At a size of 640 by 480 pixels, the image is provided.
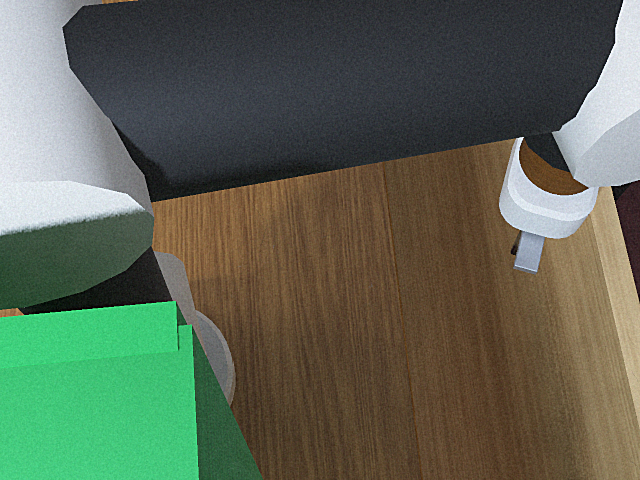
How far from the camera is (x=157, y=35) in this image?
259 millimetres

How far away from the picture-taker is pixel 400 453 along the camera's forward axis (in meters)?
0.64

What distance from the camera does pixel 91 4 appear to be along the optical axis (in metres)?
0.28

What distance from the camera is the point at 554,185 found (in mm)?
444

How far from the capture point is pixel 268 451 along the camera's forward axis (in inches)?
25.08

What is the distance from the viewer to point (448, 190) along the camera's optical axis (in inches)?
40.01

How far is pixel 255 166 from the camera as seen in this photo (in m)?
0.28

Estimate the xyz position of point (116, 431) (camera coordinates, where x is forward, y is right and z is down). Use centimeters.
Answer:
(17.7, -4.7, 4.4)

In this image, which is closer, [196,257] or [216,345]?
[216,345]

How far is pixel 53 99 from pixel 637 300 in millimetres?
431

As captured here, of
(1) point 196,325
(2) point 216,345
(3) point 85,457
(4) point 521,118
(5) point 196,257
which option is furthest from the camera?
(5) point 196,257

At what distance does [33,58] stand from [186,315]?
31.3 cm

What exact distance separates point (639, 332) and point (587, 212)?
0.398ft

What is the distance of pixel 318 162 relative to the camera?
293 mm

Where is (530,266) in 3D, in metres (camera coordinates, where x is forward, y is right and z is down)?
(0.476, 0.129, 0.016)

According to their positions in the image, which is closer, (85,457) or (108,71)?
(85,457)

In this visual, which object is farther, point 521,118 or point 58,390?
point 521,118

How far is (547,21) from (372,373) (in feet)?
1.37

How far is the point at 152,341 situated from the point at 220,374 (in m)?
0.45

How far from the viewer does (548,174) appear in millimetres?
437

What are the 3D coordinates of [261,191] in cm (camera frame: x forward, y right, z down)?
(72.8, -5.5, -4.6)

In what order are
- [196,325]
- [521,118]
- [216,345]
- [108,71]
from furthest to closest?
[216,345]
[196,325]
[521,118]
[108,71]

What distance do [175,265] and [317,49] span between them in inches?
12.06
